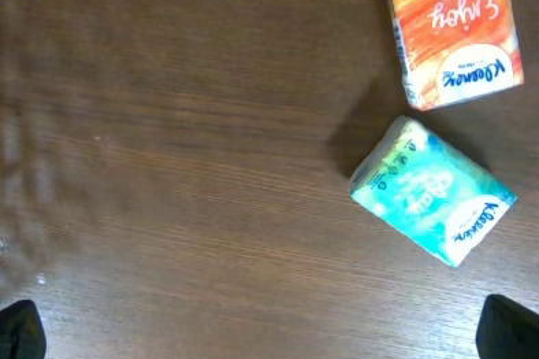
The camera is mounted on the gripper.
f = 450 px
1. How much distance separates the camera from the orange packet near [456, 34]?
21.5cm from the camera.
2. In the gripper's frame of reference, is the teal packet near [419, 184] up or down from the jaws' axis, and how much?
Move the gripper 4.0cm down.
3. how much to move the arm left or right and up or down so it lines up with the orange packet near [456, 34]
It needs 9.4cm right and 3.5cm up.
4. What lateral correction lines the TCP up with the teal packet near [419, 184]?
Probably 8.2cm right.
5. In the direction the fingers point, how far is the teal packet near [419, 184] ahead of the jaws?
Still 13.6cm.
